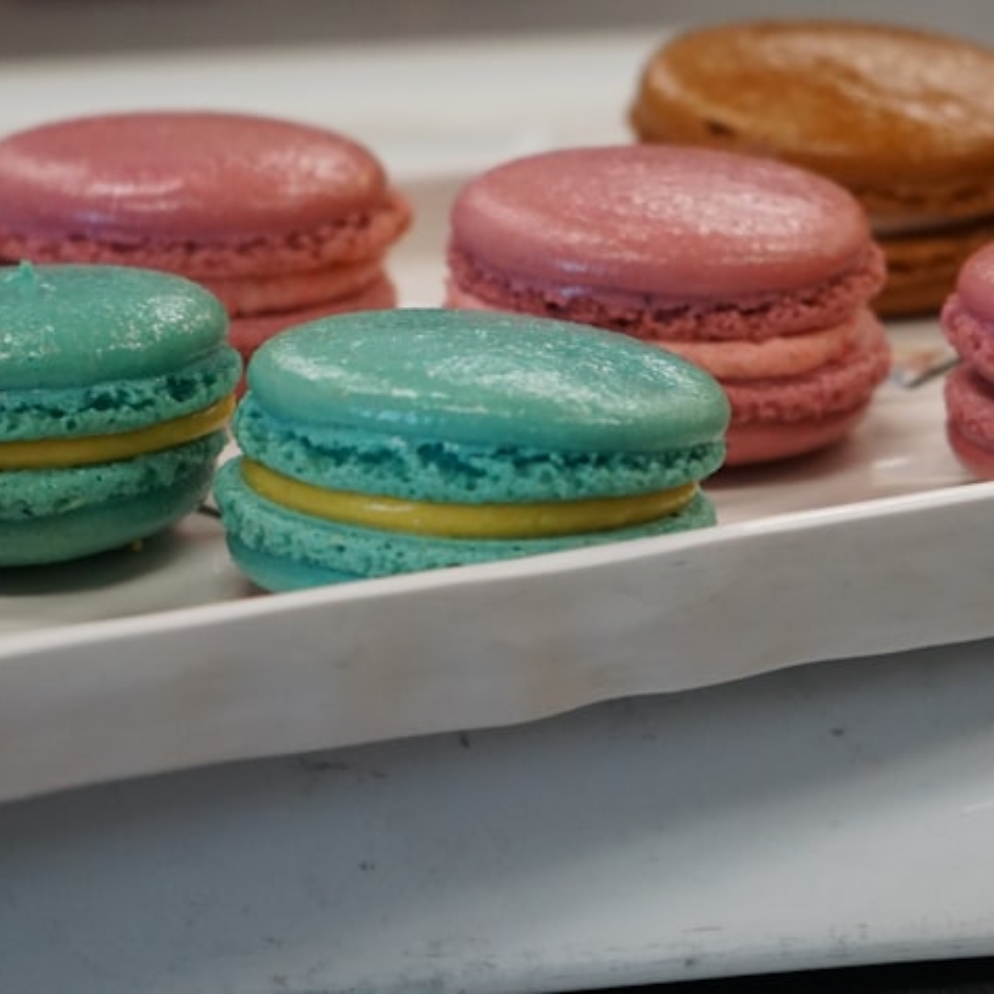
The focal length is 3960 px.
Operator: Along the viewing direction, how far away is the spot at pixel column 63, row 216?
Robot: roughly 41.1 centimeters
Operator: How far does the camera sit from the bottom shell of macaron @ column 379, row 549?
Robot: roughly 35.4 centimeters
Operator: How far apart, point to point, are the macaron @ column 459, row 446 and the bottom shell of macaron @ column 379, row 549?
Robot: roughly 1.2 centimeters
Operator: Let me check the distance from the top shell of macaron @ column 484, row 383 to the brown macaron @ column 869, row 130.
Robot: roughly 11.6 centimeters
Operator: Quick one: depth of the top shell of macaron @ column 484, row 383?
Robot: roughly 35.2 centimeters
